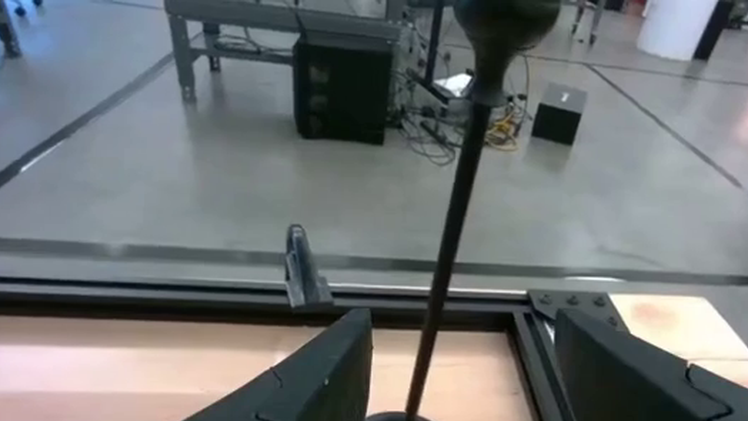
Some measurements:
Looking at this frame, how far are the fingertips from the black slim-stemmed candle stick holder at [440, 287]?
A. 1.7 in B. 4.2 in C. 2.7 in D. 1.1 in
A
